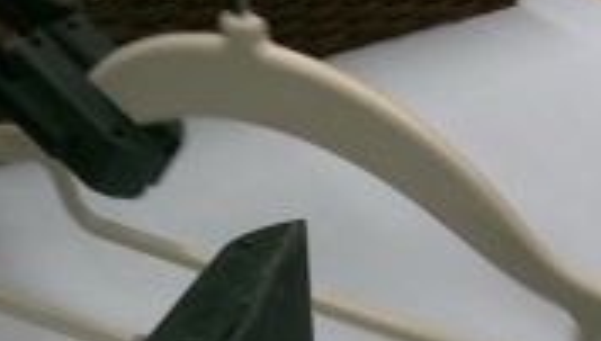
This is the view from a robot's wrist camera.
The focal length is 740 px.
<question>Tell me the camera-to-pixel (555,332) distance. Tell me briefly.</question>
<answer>The distance from the camera to pixel (555,332) is 10.9 in.</answer>
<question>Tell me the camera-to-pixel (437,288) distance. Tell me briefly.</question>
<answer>The distance from the camera to pixel (437,288) is 12.0 in.</answer>
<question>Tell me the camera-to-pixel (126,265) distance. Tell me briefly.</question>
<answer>The distance from the camera to pixel (126,265) is 13.4 in.</answer>
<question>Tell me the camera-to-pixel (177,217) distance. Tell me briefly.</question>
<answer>The distance from the camera to pixel (177,217) is 14.4 in.</answer>
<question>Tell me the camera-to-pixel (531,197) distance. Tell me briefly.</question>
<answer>The distance from the camera to pixel (531,197) is 13.6 in.</answer>
